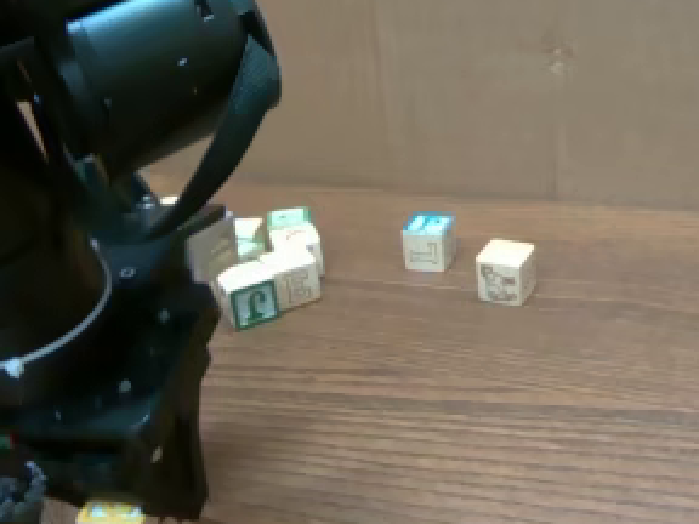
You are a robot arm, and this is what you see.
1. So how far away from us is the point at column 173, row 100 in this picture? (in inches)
9.0 inches.
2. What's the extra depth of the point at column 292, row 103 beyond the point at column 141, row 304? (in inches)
16.6 inches.
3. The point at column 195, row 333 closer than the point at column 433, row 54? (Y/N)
Y.
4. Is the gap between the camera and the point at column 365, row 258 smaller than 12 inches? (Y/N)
N.
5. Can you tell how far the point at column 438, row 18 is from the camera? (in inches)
24.1 inches.
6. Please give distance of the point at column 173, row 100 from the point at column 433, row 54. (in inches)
17.1 inches.
